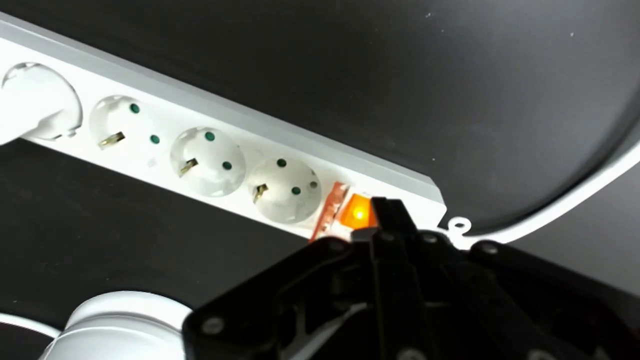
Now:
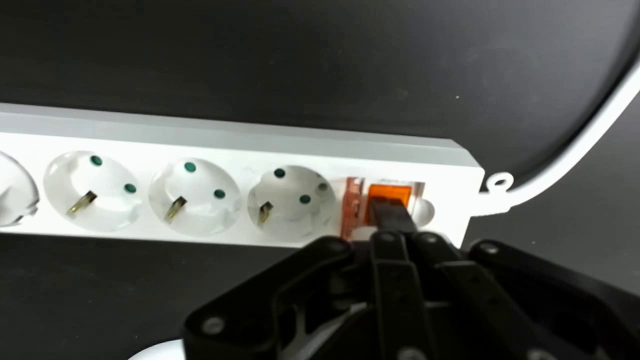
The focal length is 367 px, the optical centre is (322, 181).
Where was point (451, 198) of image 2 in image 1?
hidden
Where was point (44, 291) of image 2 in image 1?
[43, 216]
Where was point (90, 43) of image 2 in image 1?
[153, 31]
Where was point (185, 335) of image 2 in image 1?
on the gripper
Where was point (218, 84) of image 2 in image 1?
[245, 92]
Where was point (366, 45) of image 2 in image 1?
[371, 98]
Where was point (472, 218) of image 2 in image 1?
hidden
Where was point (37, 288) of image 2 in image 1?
[38, 212]
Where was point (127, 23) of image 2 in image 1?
[188, 25]
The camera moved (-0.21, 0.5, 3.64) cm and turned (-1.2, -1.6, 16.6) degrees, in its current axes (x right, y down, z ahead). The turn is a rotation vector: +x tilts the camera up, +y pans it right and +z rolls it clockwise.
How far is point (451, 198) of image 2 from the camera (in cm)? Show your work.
In image 1: hidden, so can't triangulate
Estimated depth ~ 16.8 cm
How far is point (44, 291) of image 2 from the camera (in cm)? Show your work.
In image 1: (43, 216)
Lens distortion: small
Corrected for the turn = (43, 216) rotated by (1.2, 1.6, -16.6) degrees = (80, 283)
Shift in x = 80 - 44 = 36 px
Pixels from centre = 80 - 322 = -242 px
Depth = (focal length * move right - pixels from centre * move ahead) / shift = (367 * (-0.21) - (-242) * 3.64) / 36 = (-77.07 - (-880.88)) / 36 = 803.81 / 36 = 22.3 cm
